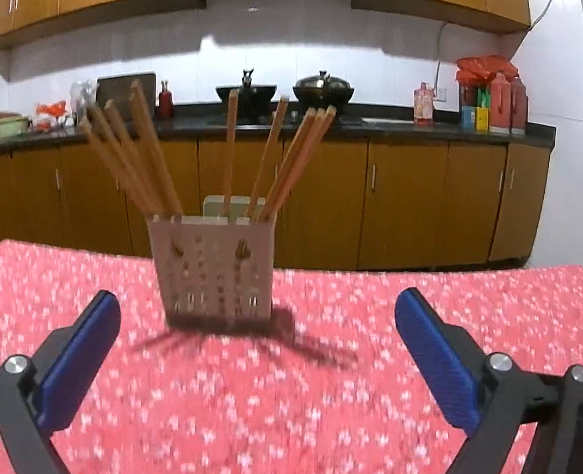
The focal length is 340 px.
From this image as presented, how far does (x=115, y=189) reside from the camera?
1.438 m

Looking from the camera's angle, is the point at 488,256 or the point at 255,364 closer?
the point at 255,364

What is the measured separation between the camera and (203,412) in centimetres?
26.4

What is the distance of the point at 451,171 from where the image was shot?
1478mm

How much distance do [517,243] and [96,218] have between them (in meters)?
2.342

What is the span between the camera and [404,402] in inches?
11.05

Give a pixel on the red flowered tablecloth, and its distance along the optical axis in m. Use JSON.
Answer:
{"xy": [315, 391], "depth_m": 0.299}

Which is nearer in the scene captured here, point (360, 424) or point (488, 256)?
point (360, 424)

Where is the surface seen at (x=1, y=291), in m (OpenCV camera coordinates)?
(-0.437, 0.100, 0.366)

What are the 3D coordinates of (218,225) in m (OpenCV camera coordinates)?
(-0.070, -0.011, 0.314)

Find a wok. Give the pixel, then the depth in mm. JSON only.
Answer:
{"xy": [247, 94], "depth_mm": 1467}

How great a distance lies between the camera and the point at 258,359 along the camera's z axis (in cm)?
33.8

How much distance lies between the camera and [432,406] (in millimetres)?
272

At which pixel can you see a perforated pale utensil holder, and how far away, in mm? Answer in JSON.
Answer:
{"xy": [214, 265], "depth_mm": 338}

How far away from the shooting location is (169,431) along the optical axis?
9.37 inches

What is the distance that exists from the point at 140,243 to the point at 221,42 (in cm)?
124.5

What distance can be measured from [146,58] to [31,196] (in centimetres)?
109.1

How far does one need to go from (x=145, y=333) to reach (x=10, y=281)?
0.282 m

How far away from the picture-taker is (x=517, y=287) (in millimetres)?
465

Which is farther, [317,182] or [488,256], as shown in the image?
[488,256]

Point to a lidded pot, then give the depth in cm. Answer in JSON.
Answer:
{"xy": [323, 88], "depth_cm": 150.6}
